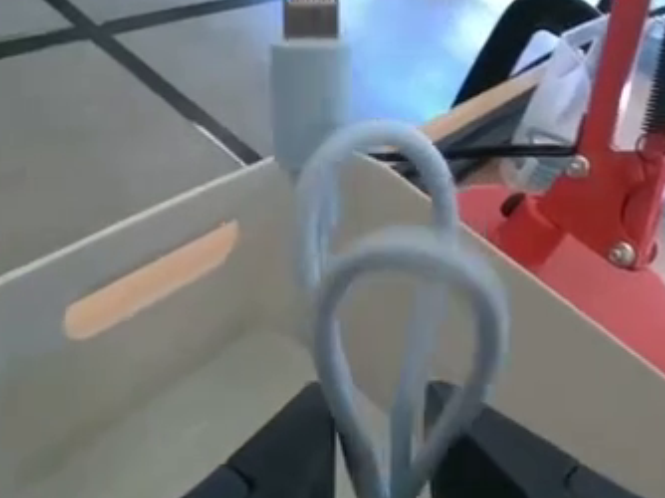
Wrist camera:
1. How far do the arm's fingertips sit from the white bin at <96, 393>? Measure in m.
0.114 m.
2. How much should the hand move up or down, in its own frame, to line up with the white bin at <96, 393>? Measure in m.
Down: 0.036 m.
